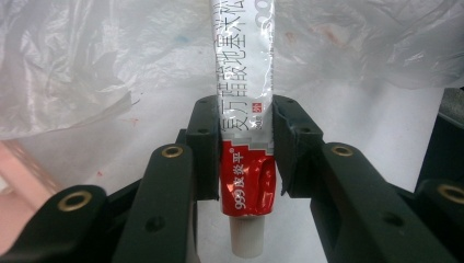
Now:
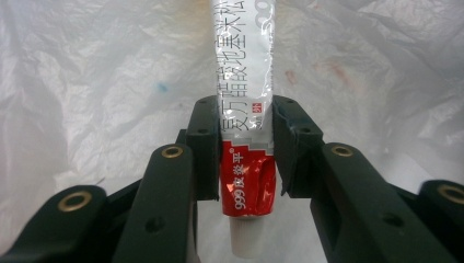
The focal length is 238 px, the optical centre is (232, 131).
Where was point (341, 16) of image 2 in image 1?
out of view
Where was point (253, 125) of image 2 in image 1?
moved
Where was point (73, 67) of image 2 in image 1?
[105, 13]
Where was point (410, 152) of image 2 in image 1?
[382, 86]
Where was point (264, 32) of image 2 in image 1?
moved
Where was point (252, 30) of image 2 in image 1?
moved
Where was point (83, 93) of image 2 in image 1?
[115, 33]
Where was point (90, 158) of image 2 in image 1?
[123, 78]
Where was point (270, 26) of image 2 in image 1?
moved
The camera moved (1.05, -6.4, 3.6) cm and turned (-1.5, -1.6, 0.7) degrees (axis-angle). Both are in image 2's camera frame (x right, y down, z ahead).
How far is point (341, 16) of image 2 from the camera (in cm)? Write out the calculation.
Match in image 1: out of view, so can't triangulate
Depth ≈ 23.7 cm
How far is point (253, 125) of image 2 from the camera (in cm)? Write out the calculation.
Match in image 1: it moved, so can't triangulate
Depth ≈ 9.5 cm
